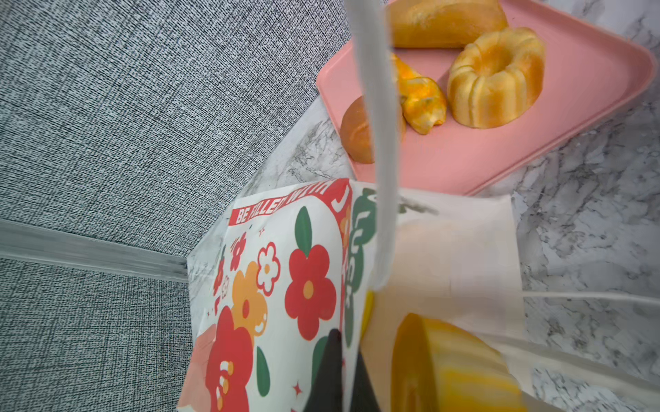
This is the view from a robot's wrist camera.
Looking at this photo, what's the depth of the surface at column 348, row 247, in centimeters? 9.7 centimeters
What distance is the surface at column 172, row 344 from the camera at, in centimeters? 47.0 centimeters
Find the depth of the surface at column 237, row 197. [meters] 0.515 meters
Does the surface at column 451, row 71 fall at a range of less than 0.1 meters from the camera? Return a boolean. false
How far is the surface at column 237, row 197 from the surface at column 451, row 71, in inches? 17.9 inches
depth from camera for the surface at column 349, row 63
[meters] 0.432 meters
